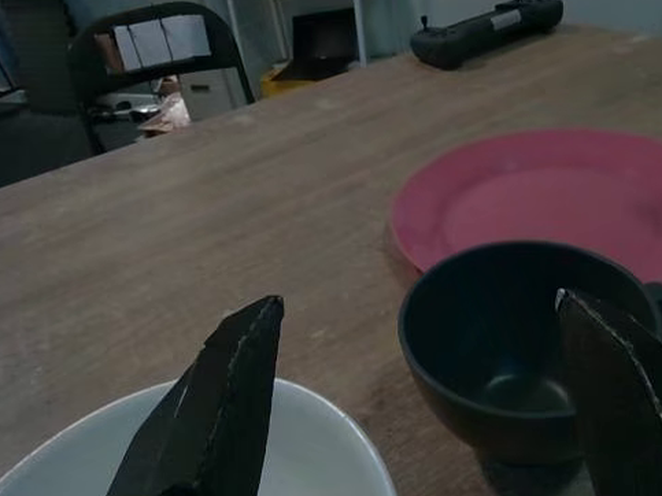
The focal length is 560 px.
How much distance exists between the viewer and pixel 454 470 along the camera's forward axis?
0.747 feet

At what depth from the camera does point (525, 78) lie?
0.595 metres

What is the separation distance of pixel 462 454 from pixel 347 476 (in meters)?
0.067

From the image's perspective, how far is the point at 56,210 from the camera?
0.526 metres

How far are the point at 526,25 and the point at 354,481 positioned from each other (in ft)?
2.198

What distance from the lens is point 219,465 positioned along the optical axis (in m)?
0.073

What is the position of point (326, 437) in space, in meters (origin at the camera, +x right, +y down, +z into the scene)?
(-0.001, 0.067, 0.201)

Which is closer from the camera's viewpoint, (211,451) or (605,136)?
(211,451)

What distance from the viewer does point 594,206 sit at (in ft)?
1.199

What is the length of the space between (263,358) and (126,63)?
1.410 metres

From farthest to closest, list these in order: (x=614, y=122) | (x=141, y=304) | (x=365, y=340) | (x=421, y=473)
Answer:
1. (x=614, y=122)
2. (x=141, y=304)
3. (x=365, y=340)
4. (x=421, y=473)

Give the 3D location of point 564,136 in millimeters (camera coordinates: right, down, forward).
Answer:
(183, -89, 429)

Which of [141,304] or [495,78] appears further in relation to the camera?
[495,78]

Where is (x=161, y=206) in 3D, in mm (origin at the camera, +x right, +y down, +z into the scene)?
(-146, -37, 495)

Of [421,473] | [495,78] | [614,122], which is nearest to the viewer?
[421,473]

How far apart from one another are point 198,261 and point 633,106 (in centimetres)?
40.1

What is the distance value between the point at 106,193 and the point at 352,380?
356mm

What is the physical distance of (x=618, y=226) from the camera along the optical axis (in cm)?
34.1

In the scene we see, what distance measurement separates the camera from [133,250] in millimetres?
438

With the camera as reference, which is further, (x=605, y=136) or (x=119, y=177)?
(x=119, y=177)

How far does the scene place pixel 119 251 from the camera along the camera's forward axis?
17.40 inches

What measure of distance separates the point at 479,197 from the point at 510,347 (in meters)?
0.176

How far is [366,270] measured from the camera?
0.356 metres
